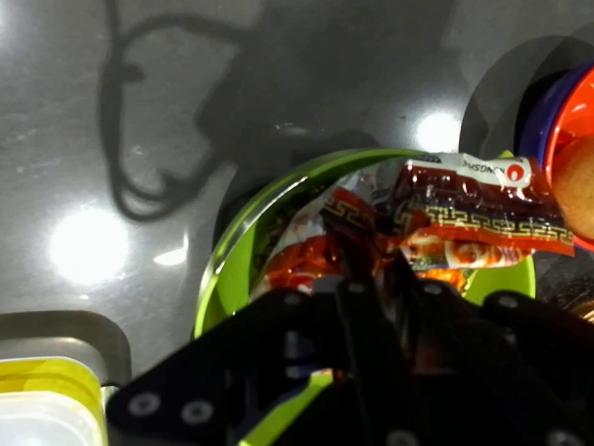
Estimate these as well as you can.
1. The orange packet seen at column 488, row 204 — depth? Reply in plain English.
The orange packet seen at column 488, row 204 lies at roughly 6.4 in from the camera.
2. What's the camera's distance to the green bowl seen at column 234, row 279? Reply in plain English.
The depth of the green bowl seen at column 234, row 279 is 10.4 in.
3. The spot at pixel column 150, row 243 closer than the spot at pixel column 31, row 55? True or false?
false
